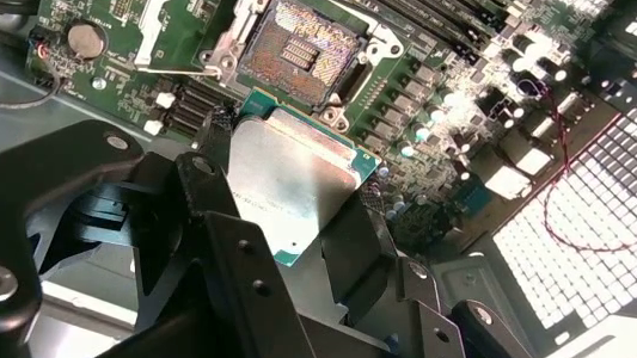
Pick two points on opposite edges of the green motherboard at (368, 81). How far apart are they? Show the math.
Physical span ~ 30.3 cm
Endpoints: (66, 81), (574, 81)
Span in pixels = 574 - 66 = 508 px
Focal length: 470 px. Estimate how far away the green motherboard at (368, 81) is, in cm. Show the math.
Depth = focal length * physical span / span in pixels = 470 * 30.3 / 508 = 28.0 cm
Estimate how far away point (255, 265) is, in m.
0.086
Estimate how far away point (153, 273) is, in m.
0.109
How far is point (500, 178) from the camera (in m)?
0.288
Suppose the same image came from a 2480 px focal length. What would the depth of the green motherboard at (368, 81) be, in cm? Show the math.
Depth = focal length * physical span / span in pixels = 2480 * 30.3 / 508 = 147.9 cm
